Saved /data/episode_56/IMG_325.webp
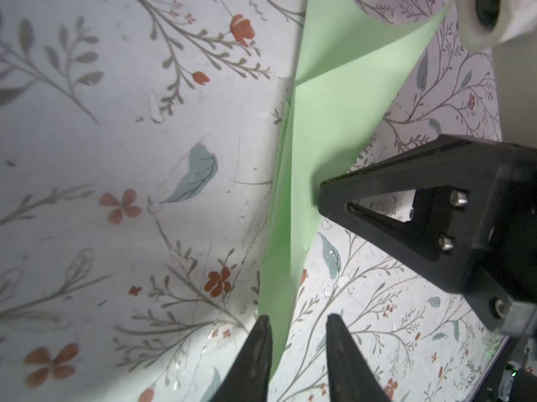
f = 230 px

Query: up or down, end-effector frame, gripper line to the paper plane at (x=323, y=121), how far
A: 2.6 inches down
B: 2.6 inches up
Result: B
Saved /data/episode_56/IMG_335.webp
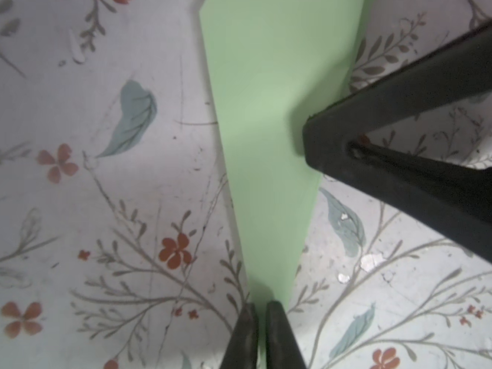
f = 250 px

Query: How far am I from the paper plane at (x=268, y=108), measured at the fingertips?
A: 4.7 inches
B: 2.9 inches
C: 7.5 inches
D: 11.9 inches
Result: B
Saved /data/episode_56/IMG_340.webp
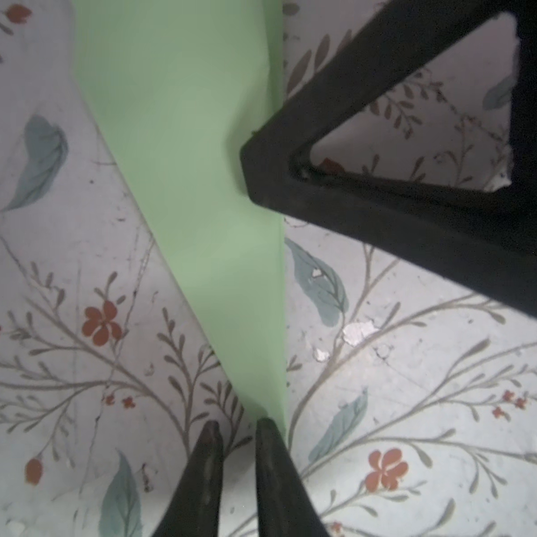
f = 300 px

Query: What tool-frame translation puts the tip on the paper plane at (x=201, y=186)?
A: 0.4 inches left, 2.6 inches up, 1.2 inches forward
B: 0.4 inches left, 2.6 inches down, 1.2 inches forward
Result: A
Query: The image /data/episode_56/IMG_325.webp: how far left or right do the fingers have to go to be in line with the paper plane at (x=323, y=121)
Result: 0.5 inches right
